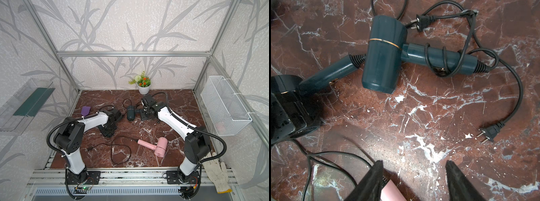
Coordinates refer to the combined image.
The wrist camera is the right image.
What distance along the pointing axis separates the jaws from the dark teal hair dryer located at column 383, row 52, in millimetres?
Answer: 142 millimetres.
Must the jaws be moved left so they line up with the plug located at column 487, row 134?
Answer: No.
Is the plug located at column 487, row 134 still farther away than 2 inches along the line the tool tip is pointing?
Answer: Yes.
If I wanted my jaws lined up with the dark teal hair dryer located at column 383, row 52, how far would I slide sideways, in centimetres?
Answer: Left 5.3 centimetres.
